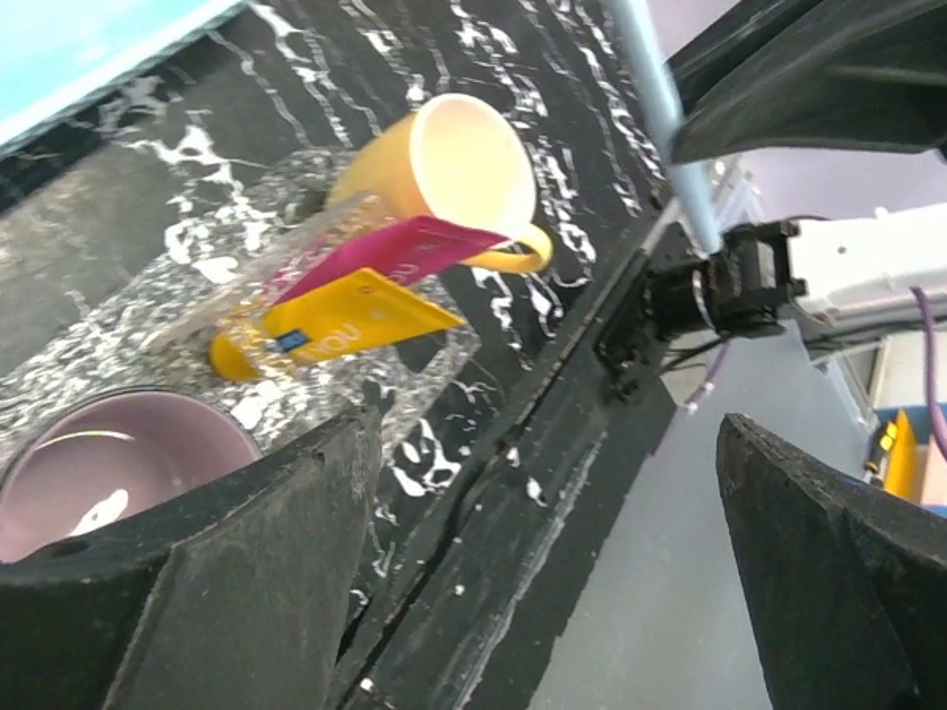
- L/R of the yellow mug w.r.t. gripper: left
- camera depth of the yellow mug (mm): 353
